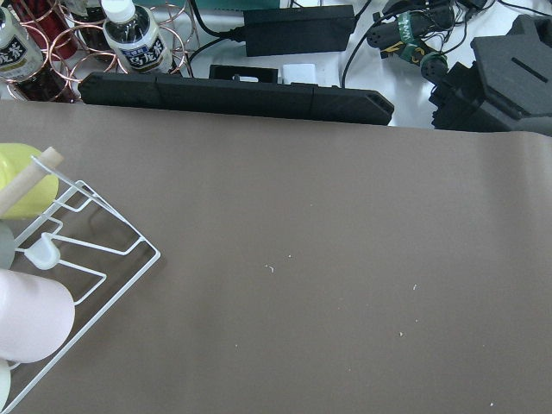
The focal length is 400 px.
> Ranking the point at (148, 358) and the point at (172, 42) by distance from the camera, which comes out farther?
The point at (172, 42).
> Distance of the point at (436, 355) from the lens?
Around 44.0 centimeters.
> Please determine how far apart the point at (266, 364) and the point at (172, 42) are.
Around 48.8 centimeters.
